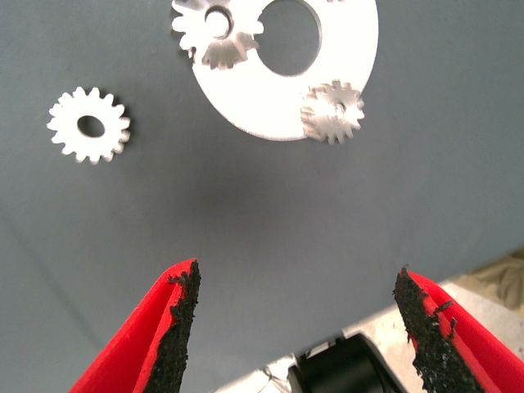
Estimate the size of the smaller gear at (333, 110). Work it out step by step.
Physical size ≈ 4.0 cm
Edges: (324, 139), (342, 83)
Apparent size = √((342 − 324)² + (139 − 83)²) = 59 px
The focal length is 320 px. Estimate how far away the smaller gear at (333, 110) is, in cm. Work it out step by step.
Distance = focal length × physical size ÷ apparent size = 320 × 4.0 ÷ 59 = 21.7 cm
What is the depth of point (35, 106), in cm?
19.7
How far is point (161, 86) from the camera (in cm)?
21.5
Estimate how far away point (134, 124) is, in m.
0.219
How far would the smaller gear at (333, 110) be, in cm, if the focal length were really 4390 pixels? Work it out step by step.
Distance = focal length × physical size ÷ apparent size = 4390 × 4.0 ÷ 59 = 297.6 cm
